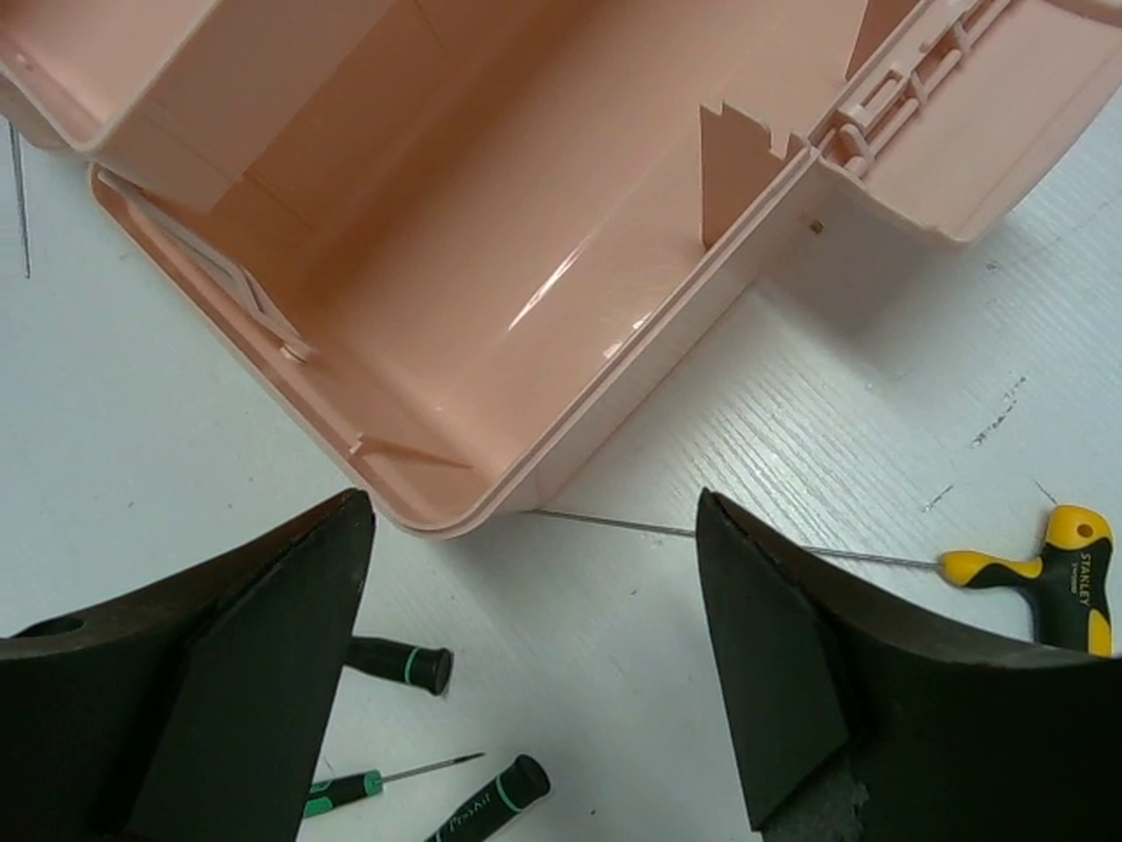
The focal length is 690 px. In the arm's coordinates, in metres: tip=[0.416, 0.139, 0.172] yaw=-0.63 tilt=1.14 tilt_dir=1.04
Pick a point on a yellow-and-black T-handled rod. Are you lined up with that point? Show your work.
Yellow-and-black T-handled rod: at (1061, 583)
Where the gripper would land if it went straight down: (618, 555)
Error right in the picture ~ 0.164 m
Error up in the picture ~ -0.013 m
Picture right, in the arm's axes = (cos(yaw), sin(yaw)) = (cos(-0.63), sin(-0.63)) = (0.808, -0.589)
Picture up, in the arm's axes = (-sin(yaw), cos(yaw)) = (0.589, 0.808)
Move = error right * picture right + error up * picture up = 0.164 * (0.808, -0.589) + (-0.013) * (0.589, 0.808) = (0.125, -0.107) m
Target = tip + move = (0.416, 0.139) + (0.125, -0.107) = (0.541, 0.032) m
Length of the move = sqrt(0.125**2 + (-0.107)**2) = 0.165 m
Lined up (within 0.02 m)? 0.165 >= 0.02, so no
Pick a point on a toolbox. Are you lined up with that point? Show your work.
Toolbox: at (461, 220)
Where the gripper would land if it went straight down: (618, 555)
Error right in the picture ~ -0.077 m
Error up in the picture ~ 0.165 m
Picture right, in the arm's axes = (cos(yaw), sin(yaw)) = (cos(-0.63), sin(-0.63)) = (0.808, -0.589)
Picture up, in the arm's axes = (-sin(yaw), cos(yaw)) = (0.589, 0.808)
Move = error right * picture right + error up * picture up = -0.077 * (0.808, -0.589) + 0.165 * (0.589, 0.808) = (0.035, 0.179) m
Target = tip + move = (0.416, 0.139) + (0.035, 0.179) = (0.451, 0.318) m
Length of the move = sqrt(0.035**2 + 0.179**2) = 0.182 m
Lined up (within 0.02 m)? 0.182 >= 0.02, so no
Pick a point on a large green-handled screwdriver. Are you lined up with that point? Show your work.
Large green-handled screwdriver: at (328, 793)
Where the gripper would land if it went straight down: (618, 555)
Error right in the picture ~ -0.126 m
Error up in the picture ~ -0.103 m
Picture right, in the arm's axes = (cos(yaw), sin(yaw)) = (cos(-0.63), sin(-0.63)) = (0.808, -0.589)
Picture up, in the arm's axes = (-sin(yaw), cos(yaw)) = (0.589, 0.808)
Move = error right * picture right + error up * picture up = -0.126 * (0.808, -0.589) + (-0.103) * (0.589, 0.808) = (-0.162, -0.009) m
Target = tip + move = (0.416, 0.139) + (-0.162, -0.009) = (0.254, 0.130) m
Length of the move = sqrt((-0.162)**2 + (-0.009)**2) = 0.162 m
Lined up (within 0.02 m)? 0.162 >= 0.02, so no
